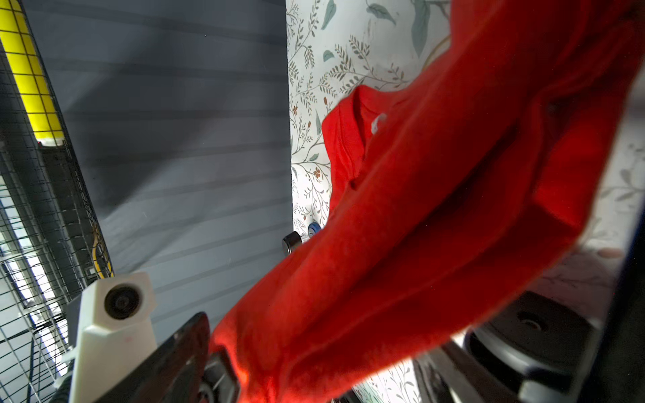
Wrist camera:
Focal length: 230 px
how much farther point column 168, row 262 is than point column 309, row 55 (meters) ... 0.10
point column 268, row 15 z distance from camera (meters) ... 0.38
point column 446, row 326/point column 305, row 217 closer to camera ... point column 446, row 326
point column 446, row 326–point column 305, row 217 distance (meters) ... 0.34
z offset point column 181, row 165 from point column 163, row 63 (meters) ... 0.05
